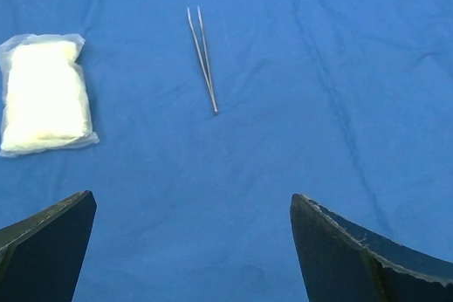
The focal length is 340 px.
Does the gauze pack stretch wider than 0.1m? Format: JSON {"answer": false}
dist the cloth seen at <345, 37> to the gauze pack seen at <45, 115> (m)? Format: JSON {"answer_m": 0.304}
Compute the depth of the cloth in camera coordinates. Measure in m. Format: JSON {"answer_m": 0.350}
